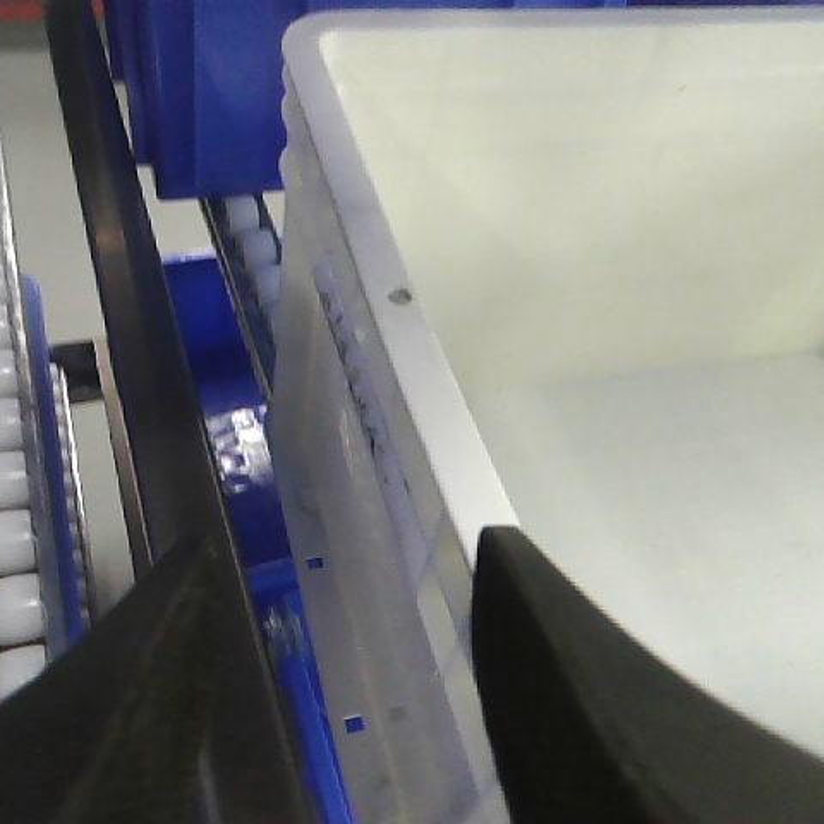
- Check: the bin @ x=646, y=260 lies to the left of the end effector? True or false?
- false
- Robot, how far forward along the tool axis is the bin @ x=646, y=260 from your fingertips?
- That'd be 0.327 m.
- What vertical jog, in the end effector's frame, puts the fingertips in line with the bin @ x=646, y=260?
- You'd move 0.034 m down.
